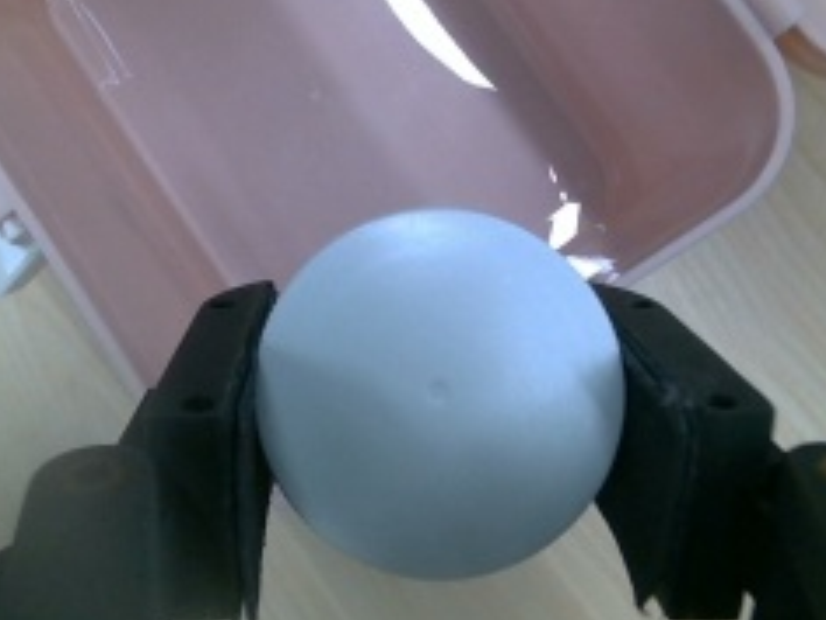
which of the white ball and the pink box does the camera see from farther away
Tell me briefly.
The pink box is deeper.
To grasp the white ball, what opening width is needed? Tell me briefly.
It's about 4 cm across.
